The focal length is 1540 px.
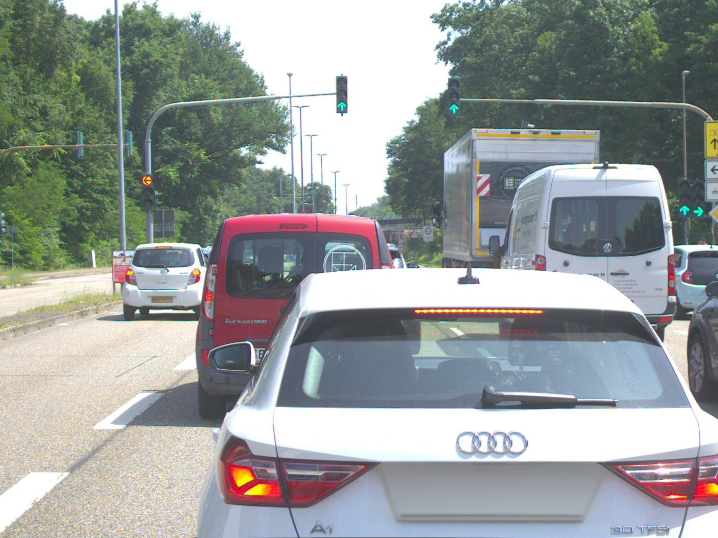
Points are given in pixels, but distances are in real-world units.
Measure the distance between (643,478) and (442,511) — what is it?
0.57 metres

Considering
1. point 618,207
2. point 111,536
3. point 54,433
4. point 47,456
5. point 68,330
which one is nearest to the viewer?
point 111,536

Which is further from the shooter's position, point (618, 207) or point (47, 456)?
point (618, 207)

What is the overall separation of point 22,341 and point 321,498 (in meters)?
19.6

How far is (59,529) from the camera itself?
325 inches

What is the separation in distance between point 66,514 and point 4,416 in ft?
16.7

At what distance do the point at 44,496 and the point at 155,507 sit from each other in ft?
2.49

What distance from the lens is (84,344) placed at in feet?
74.3

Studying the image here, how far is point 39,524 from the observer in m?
8.38

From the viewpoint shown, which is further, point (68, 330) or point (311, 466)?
point (68, 330)

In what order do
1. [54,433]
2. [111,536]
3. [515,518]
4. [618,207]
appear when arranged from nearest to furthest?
[515,518]
[111,536]
[54,433]
[618,207]

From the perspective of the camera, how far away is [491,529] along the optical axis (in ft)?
13.9

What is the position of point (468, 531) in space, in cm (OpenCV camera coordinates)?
(31, 75, 439)

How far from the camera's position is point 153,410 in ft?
45.6

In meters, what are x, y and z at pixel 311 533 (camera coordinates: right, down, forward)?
(-0.13, 0.74, 4.31)

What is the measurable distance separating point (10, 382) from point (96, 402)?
96.4 inches

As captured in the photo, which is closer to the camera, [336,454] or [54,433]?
[336,454]

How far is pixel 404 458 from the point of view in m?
4.28

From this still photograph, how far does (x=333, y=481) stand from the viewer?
14.1 ft

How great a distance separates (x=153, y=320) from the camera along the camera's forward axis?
29.4m

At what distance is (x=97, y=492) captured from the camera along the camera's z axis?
938 centimetres

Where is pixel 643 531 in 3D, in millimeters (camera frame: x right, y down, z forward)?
(797, 729, 4301)

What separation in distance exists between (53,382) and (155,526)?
8786 millimetres
